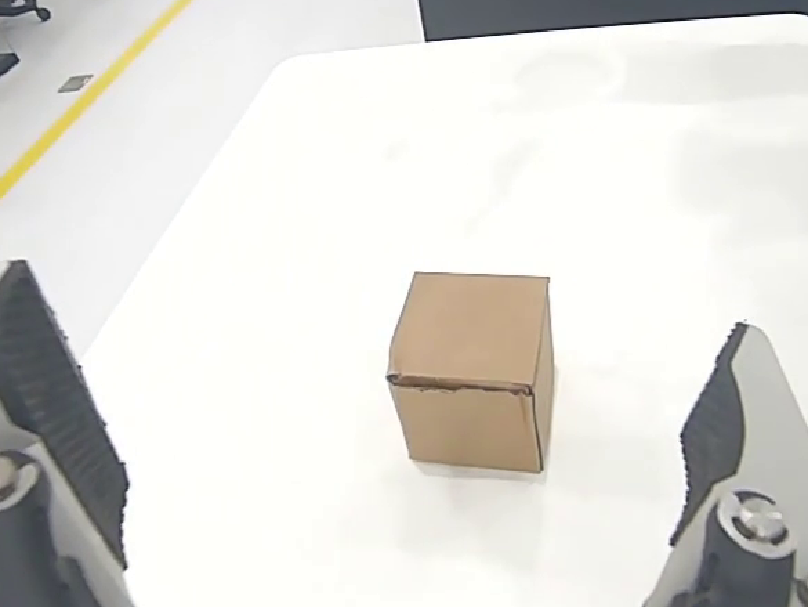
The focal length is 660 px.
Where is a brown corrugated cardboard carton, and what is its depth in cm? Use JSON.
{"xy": [471, 351], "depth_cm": 35.4}
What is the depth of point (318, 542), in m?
0.387
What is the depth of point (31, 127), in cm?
243.8
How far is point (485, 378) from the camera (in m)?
0.340
